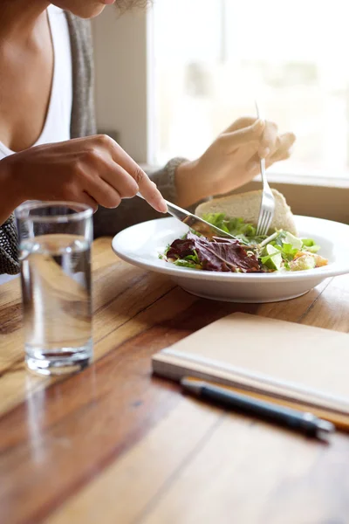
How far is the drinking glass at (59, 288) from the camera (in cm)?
76.5
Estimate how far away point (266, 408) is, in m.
0.69
